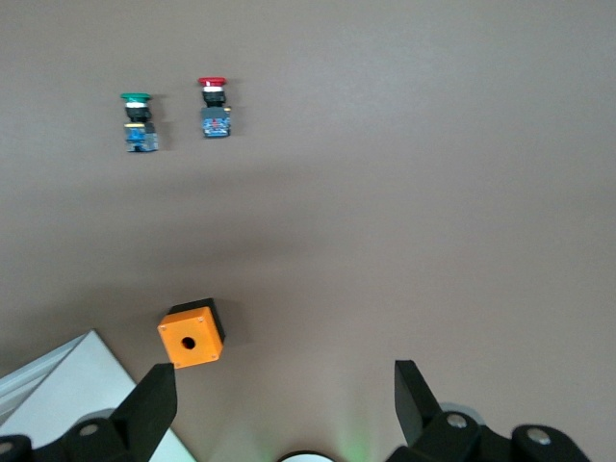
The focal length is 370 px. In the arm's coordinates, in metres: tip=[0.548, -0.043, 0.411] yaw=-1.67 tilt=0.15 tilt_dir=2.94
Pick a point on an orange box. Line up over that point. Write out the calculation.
Orange box: pixel (191, 331)
Where the gripper would land: (304, 199)
Error right in the image ≈ -0.171 m
Error up in the image ≈ -0.188 m
Image right, in the arm's axes = (cos(yaw), sin(yaw)) = (cos(-1.67), sin(-1.67)) = (-0.099, -0.995)
Image up, in the arm's axes = (-sin(yaw), cos(yaw)) = (0.995, -0.099)
Move = error right × image right + error up × image up = -0.171 × (-0.099, -0.995) + (-0.188) × (0.995, -0.099) = (-0.170, 0.189) m
New position = tip + move = (0.548, -0.043) + (-0.170, 0.189) = (0.378, 0.146) m
Length of the move = √((-0.170)² + 0.189²) = 0.254 m
Lined up before the move (within 0.02 m)? 0.254 ≥ 0.02, so no
